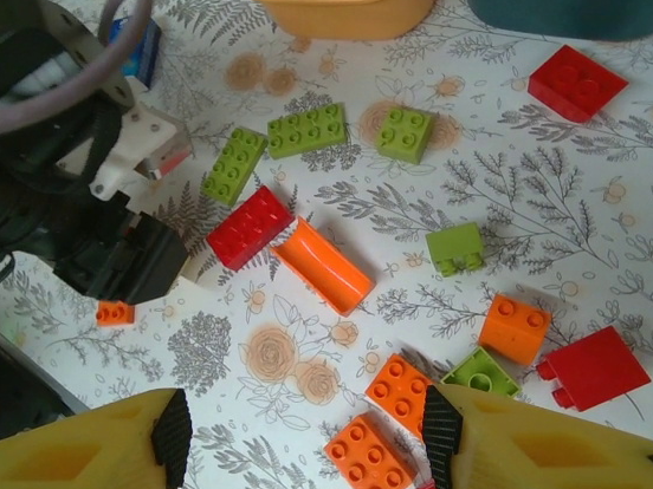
What distance separates the green brick at <236, 162> from the camera in mm? Number only. Answer: 384
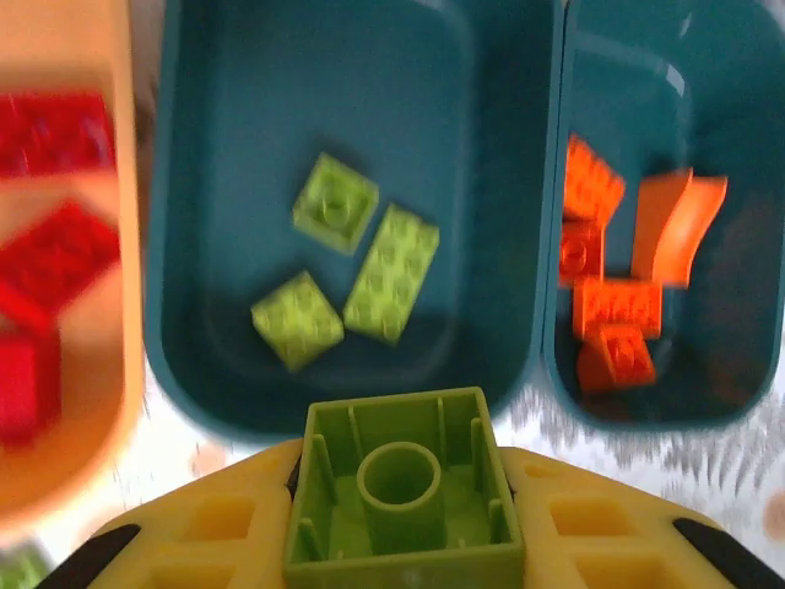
What distance separates the orange brick at <601, 301> from the camera in mm? Number only. Answer: 292
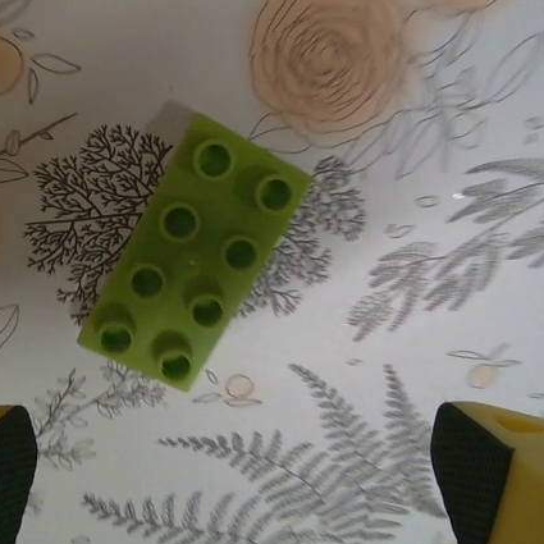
What distance separates the lime green lego from the camera in mm? Number only. Answer: 116
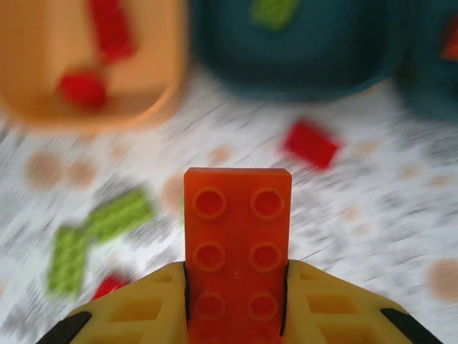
What distance separates the green lego at <129, 211> from the camera in mm? Number only. Answer: 265
